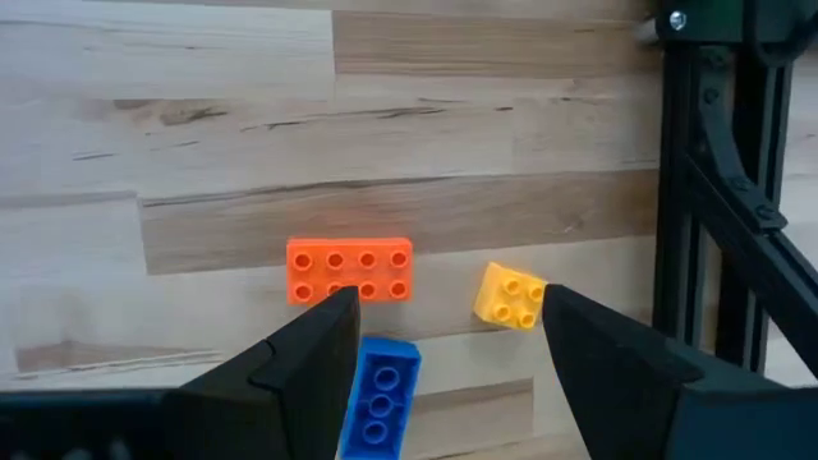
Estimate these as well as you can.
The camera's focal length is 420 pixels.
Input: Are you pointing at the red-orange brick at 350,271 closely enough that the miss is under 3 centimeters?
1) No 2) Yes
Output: 1
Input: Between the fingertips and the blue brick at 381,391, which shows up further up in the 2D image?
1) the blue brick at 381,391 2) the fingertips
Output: 2
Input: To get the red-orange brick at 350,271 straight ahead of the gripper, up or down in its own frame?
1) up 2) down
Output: 2
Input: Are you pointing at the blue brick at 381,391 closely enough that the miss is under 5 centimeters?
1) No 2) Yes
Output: 1
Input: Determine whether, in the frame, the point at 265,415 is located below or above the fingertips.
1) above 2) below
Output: 2
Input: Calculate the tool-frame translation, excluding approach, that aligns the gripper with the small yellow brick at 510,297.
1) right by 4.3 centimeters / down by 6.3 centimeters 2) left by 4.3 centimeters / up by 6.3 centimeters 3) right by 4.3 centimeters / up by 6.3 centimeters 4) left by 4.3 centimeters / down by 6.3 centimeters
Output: 1
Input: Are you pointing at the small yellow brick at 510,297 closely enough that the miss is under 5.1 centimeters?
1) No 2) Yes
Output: 1
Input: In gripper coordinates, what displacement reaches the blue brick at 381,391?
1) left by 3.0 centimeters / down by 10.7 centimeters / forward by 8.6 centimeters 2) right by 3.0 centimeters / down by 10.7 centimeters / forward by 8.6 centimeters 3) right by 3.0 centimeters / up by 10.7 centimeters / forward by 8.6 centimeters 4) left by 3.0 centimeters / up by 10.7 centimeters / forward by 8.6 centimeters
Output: 1
